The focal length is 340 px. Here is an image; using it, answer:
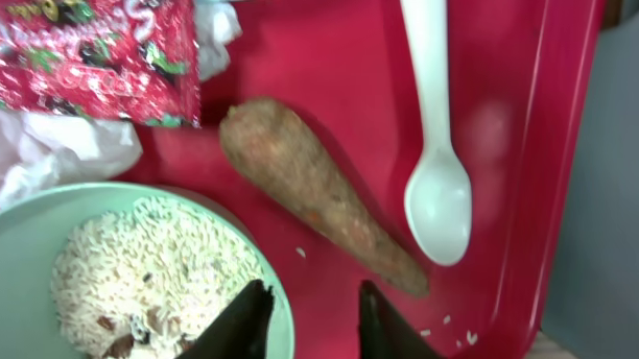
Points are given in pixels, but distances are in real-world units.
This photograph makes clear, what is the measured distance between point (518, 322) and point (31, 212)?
0.227 m

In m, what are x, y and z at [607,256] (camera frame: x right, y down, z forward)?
(0.129, 0.034, 0.152)

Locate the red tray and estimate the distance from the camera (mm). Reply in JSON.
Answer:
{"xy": [293, 82], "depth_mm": 149}

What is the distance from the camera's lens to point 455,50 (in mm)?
154

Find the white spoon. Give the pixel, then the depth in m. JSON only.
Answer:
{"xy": [436, 146], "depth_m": 0.152}

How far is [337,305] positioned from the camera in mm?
174

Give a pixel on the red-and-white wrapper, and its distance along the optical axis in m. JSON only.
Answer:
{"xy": [95, 51], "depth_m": 0.115}

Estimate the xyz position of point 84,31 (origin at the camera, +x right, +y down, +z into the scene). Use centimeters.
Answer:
(-8.0, -5.0, 11.3)

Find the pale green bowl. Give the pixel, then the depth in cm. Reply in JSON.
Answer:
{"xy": [43, 213], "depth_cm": 12.7}

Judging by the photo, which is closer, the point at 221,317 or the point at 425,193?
the point at 221,317

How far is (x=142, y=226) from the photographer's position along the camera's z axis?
14.6 cm

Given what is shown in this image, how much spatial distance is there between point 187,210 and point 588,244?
186mm

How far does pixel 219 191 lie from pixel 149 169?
3.2cm

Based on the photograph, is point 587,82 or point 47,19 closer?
point 47,19

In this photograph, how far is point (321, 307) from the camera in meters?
0.173

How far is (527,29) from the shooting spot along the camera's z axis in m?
0.156

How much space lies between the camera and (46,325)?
0.144m

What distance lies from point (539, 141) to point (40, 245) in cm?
22.6

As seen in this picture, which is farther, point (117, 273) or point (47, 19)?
point (117, 273)

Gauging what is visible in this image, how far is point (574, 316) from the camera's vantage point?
16.8 cm

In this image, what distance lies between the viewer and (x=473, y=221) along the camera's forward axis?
0.569ft
